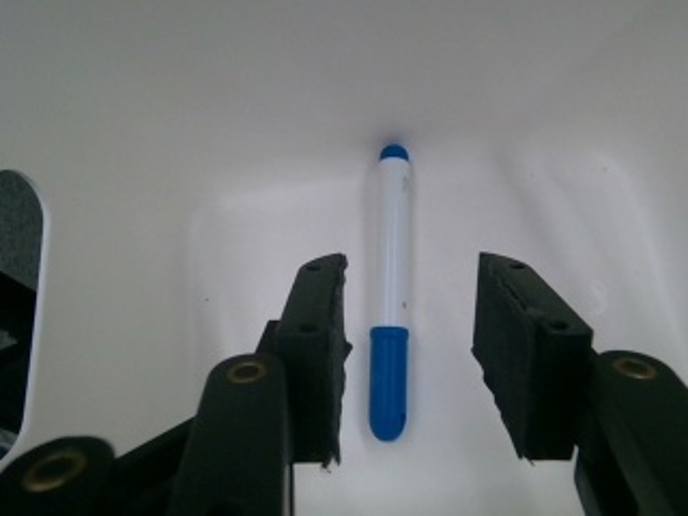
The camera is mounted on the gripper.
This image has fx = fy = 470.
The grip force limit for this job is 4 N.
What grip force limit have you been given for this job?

4 N

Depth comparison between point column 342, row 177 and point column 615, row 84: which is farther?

point column 342, row 177

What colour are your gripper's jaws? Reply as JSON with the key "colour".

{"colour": "black"}

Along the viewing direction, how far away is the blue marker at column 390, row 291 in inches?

8.6

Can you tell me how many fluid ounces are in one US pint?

16 US fluid ounces

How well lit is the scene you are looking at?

Rather dim, with soft shadows

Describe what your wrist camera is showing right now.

A marker lies in a smooth white container, between the two open black jaws of my gripper.

